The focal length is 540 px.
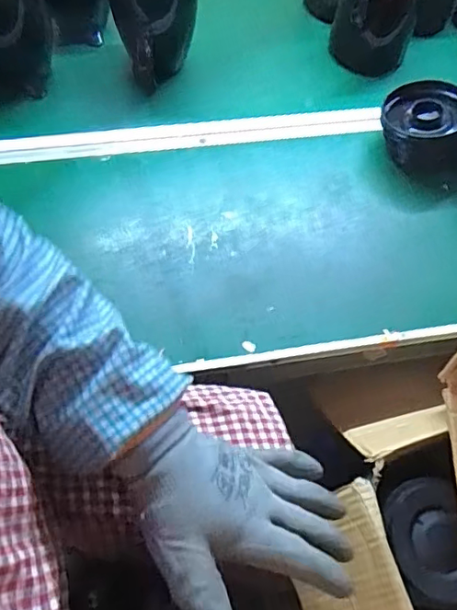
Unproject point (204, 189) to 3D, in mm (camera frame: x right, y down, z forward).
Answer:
(-32, -157, 728)

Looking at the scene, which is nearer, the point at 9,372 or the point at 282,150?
the point at 9,372

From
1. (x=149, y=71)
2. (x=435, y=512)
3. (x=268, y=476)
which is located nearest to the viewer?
(x=268, y=476)

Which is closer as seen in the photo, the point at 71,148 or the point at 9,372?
the point at 9,372

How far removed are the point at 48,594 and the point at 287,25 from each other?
0.942 metres

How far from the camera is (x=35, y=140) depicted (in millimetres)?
748

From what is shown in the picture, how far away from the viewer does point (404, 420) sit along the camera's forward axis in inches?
26.08

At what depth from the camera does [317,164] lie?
2.486 ft

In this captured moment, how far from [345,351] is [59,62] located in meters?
0.630

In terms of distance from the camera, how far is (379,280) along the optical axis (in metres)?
0.692

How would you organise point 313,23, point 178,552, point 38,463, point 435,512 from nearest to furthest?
point 178,552, point 38,463, point 435,512, point 313,23

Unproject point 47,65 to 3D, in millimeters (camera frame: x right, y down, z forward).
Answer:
(-271, -358, 789)

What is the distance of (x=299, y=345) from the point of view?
639mm

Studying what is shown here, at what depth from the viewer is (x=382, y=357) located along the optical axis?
78.6 cm

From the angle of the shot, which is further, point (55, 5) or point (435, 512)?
point (55, 5)

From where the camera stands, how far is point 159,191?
2.397ft

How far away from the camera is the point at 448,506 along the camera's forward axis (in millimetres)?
608

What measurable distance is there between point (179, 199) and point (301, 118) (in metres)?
0.238

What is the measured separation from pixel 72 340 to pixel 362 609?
419 millimetres

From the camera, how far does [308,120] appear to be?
0.798m

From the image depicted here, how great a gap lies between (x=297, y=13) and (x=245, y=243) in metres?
0.537

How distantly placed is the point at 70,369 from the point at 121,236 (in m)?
0.359

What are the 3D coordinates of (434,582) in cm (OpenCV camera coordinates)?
(21.0, 28.1, 58.0)
